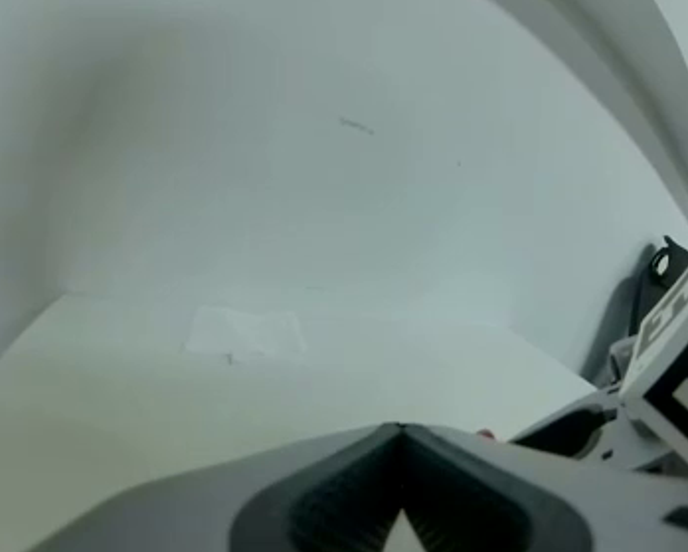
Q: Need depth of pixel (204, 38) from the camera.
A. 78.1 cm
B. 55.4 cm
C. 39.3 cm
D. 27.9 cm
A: D. 27.9 cm
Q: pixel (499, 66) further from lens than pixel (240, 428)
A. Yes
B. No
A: A. Yes
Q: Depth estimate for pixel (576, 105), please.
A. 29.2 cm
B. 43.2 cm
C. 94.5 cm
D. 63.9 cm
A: B. 43.2 cm
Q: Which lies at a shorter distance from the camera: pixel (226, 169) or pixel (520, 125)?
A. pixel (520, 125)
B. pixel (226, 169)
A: B. pixel (226, 169)
